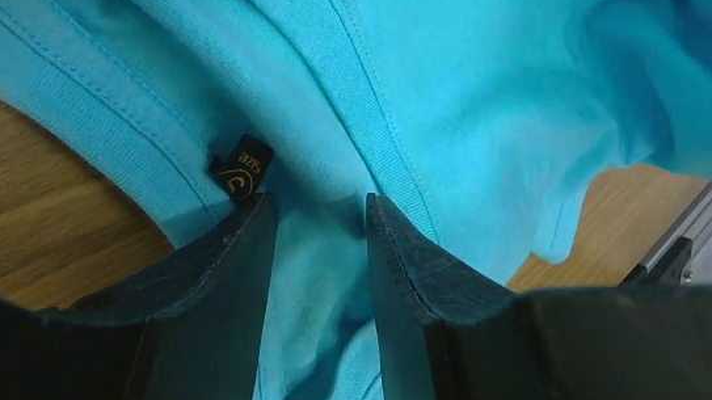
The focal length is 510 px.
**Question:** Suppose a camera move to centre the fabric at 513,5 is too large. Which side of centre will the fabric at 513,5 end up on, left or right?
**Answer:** left

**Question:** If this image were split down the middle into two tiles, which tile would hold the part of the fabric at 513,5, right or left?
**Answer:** right

